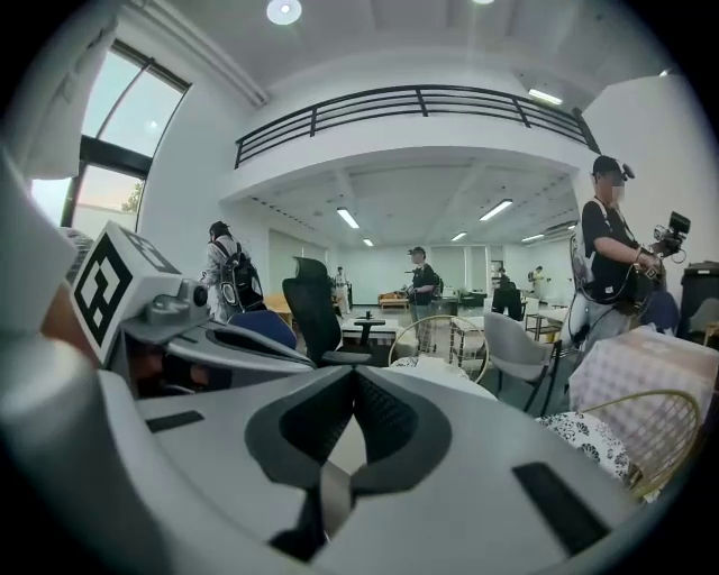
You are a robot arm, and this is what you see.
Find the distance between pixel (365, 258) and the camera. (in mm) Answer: 5533 millimetres.
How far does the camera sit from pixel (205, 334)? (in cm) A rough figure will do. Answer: 11 centimetres.
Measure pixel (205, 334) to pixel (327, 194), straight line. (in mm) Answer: 3389 millimetres.
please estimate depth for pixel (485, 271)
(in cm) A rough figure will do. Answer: 490 centimetres.
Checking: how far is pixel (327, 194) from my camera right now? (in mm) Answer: 2984 millimetres.
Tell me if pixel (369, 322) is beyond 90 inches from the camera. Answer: No.
